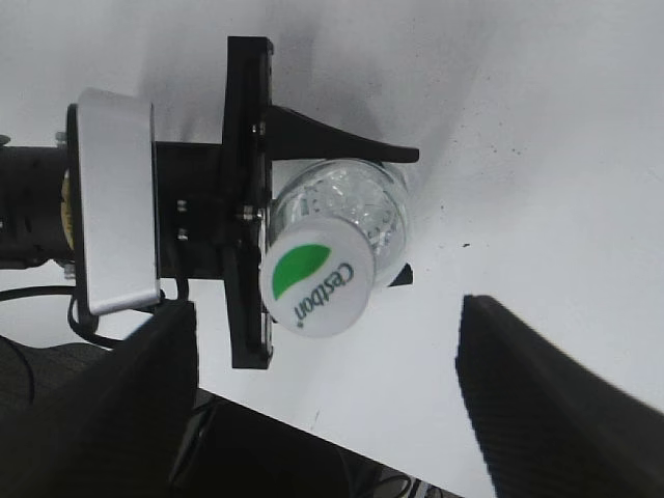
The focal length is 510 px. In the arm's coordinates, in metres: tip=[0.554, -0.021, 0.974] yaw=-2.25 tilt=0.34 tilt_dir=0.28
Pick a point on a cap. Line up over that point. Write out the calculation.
Cap: pixel (316, 276)
Going straight down, the gripper lands at: (346, 309)
Error right in the image ~ -0.008 m
Error up in the image ~ 0.009 m
Image right, in the arm's axes = (cos(yaw), sin(yaw)) = (cos(-2.25), sin(-2.25)) = (-0.628, -0.778)
Image up, in the arm's axes = (-sin(yaw), cos(yaw)) = (0.778, -0.628)
Move = error right * image right + error up * image up = -0.008 * (-0.628, -0.778) + 0.009 * (0.778, -0.628) = (0.012, 0.001) m
New position = tip + move = (0.554, -0.021) + (0.012, 0.001) = (0.566, -0.020) m
Length of the move = sqrt(0.012**2 + 0.001**2) = 0.012 m
Already lined up (within 0.02 m)? 0.012 < 0.02, so yes
